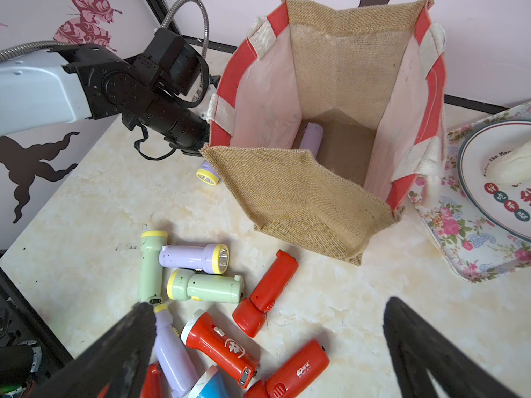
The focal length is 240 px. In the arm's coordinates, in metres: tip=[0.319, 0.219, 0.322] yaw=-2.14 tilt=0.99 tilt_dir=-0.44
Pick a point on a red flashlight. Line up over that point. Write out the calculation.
Red flashlight: pixel (251, 311)
Where the gripper would land: (310, 322)
Gap right in the image: about -0.084 m
Gap up in the image: about 0.012 m
Image right, in the arm's axes = (cos(yaw), sin(yaw)) = (cos(-2.14), sin(-2.14)) = (-0.539, -0.842)
Image up, in the arm's axes = (-sin(yaw), cos(yaw)) = (0.842, -0.539)
Move = gap right * image right + gap up * image up = -0.084 * (-0.539, -0.842) + 0.012 * (0.842, -0.539) = (0.055, 0.064) m
New position = tip + move = (0.319, 0.219) + (0.055, 0.064) = (0.374, 0.283) m
Length of the move = sqrt(0.055^2 + 0.064^2) = 0.084 m
Lined up before moving (within 0.02 m)? 0.084 >= 0.02, so no
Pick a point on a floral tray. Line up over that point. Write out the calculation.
Floral tray: pixel (484, 253)
Where the gripper would land: (310, 322)
Gap right in the image: about 0.263 m
Gap up in the image: about 0.085 m
Image right, in the arm's axes = (cos(yaw), sin(yaw)) = (cos(-2.14), sin(-2.14)) = (-0.539, -0.842)
Image up, in the arm's axes = (-sin(yaw), cos(yaw)) = (0.842, -0.539)
Move = gap right * image right + gap up * image up = 0.263 * (-0.539, -0.842) + 0.085 * (0.842, -0.539) = (-0.070, -0.267) m
New position = tip + move = (0.319, 0.219) + (-0.070, -0.267) = (0.249, -0.048) m
Length of the move = sqrt((-0.070)^2 + (-0.267)^2) = 0.276 m
Lined up before moving (within 0.02 m)? 0.276 >= 0.02, so no
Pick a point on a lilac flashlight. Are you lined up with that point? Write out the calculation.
Lilac flashlight: pixel (209, 259)
Where the gripper would land: (310, 322)
Gap right in the image: about -0.156 m
Gap up in the image: about 0.083 m
Image right, in the arm's axes = (cos(yaw), sin(yaw)) = (cos(-2.14), sin(-2.14)) = (-0.539, -0.842)
Image up, in the arm's axes = (-sin(yaw), cos(yaw)) = (0.842, -0.539)
Move = gap right * image right + gap up * image up = -0.156 * (-0.539, -0.842) + 0.083 * (0.842, -0.539) = (0.154, 0.087) m
New position = tip + move = (0.319, 0.219) + (0.154, 0.087) = (0.473, 0.306) m
Length of the move = sqrt(0.154^2 + 0.087^2) = 0.177 m
Lined up (within 0.02 m)? 0.177 >= 0.02, so no
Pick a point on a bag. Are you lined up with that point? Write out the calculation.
Bag: pixel (348, 70)
Where the gripper would land: (310, 322)
Gap right in the image: about 0.088 m
Gap up in the image: about 0.298 m
Image right, in the arm's axes = (cos(yaw), sin(yaw)) = (cos(-2.14), sin(-2.14)) = (-0.539, -0.842)
Image up, in the arm's axes = (-sin(yaw), cos(yaw)) = (0.842, -0.539)
Move = gap right * image right + gap up * image up = 0.088 * (-0.539, -0.842) + 0.298 * (0.842, -0.539) = (0.203, -0.235) m
New position = tip + move = (0.319, 0.219) + (0.203, -0.235) = (0.522, -0.016) m
Length of the move = sqrt(0.203^2 + (-0.235)^2) = 0.311 m
Lined up (within 0.02 m)? 0.311 >= 0.02, so no
